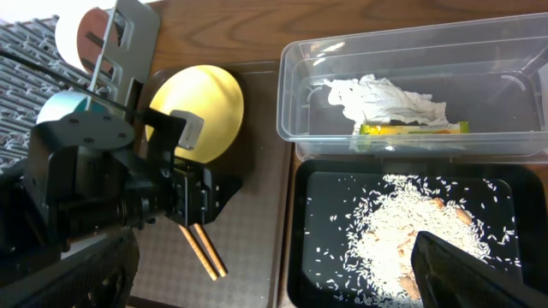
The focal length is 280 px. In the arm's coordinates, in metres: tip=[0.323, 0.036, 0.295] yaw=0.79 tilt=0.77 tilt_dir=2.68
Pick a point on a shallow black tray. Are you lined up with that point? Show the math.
Shallow black tray: pixel (516, 180)
Where the gripper would land if lowered vertically: (337, 242)
Error right in the image ≈ 0.212 m
Error up in the image ≈ 0.073 m
Image right, in the arm's axes = (cos(yaw), sin(yaw)) = (cos(0.79), sin(0.79)) = (0.704, 0.710)
Image up, in the arm's axes = (-sin(yaw), cos(yaw)) = (-0.710, 0.704)
Move = error right · image right + error up · image up = 0.212 · (0.704, 0.710) + 0.073 · (-0.710, 0.704) = (0.097, 0.202) m
New position = tip + move = (0.323, 0.036) + (0.097, 0.202) = (0.420, 0.238) m
Length of the move = √(0.097² + 0.202²) = 0.224 m
Lined up (within 0.02 m)? 0.224 ≥ 0.02, so no
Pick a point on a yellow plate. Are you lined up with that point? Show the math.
Yellow plate: pixel (200, 91)
Where the gripper would land if lowered vertically: (337, 242)
Error right in the image ≈ -0.222 m
Error up in the image ≈ 0.253 m
Image right, in the arm's axes = (cos(yaw), sin(yaw)) = (cos(0.79), sin(0.79)) = (0.704, 0.710)
Image up, in the arm's axes = (-sin(yaw), cos(yaw)) = (-0.710, 0.704)
Move = error right · image right + error up · image up = -0.222 · (0.704, 0.710) + 0.253 · (-0.710, 0.704) = (-0.336, 0.020) m
New position = tip + move = (0.323, 0.036) + (-0.336, 0.020) = (-0.013, 0.056) m
Length of the move = √((-0.336)² + 0.020²) = 0.337 m
Lined up (within 0.02 m)? 0.337 ≥ 0.02, so no
